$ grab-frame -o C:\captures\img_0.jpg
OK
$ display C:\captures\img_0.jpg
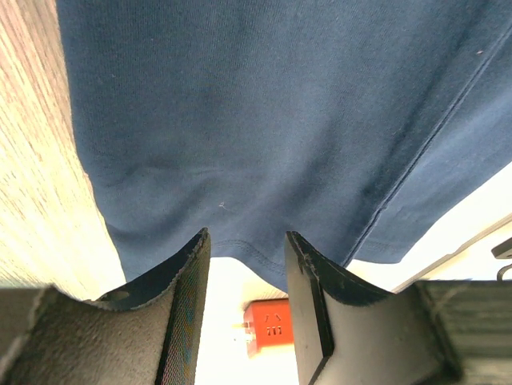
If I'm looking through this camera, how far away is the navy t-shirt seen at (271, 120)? 0.133 m
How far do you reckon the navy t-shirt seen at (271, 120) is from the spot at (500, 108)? 0.106 m
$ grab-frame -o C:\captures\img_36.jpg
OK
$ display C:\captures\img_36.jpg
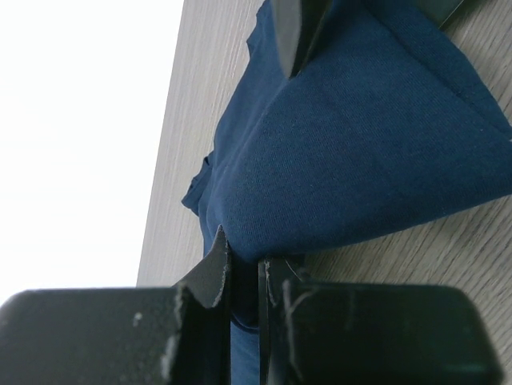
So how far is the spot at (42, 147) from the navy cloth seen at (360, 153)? 0.453 m
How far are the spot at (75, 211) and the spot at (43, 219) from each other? 0.043 m
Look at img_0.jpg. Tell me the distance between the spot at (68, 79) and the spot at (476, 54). 0.127 m
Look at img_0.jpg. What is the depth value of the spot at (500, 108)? 0.142 m
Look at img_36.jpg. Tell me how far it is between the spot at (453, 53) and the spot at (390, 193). 0.061 m
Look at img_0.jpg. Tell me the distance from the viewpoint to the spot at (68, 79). 0.089 m
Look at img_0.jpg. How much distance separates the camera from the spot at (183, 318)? 0.082 m
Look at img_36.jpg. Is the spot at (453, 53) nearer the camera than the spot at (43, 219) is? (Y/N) Y
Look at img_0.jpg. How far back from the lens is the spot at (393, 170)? 0.136 m
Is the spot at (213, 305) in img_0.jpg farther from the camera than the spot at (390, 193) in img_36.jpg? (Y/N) Y
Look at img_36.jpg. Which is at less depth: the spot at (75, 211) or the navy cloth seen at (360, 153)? the navy cloth seen at (360, 153)
